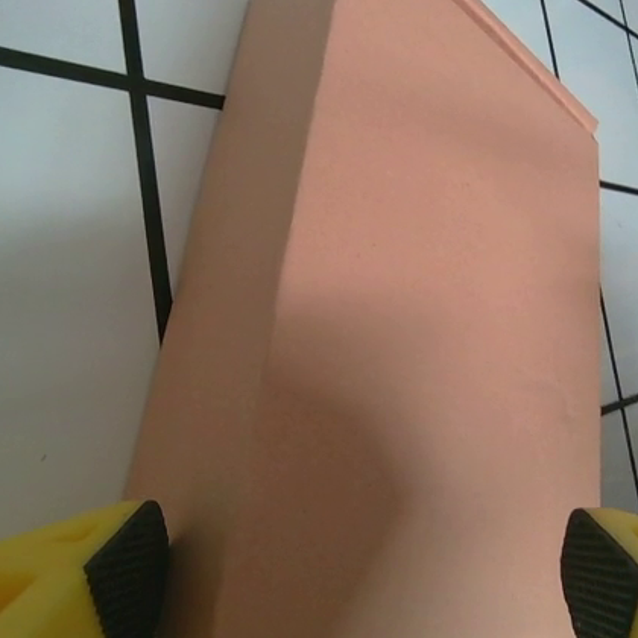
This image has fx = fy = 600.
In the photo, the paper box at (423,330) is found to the right of the gripper.
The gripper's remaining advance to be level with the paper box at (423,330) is 1.4 in.
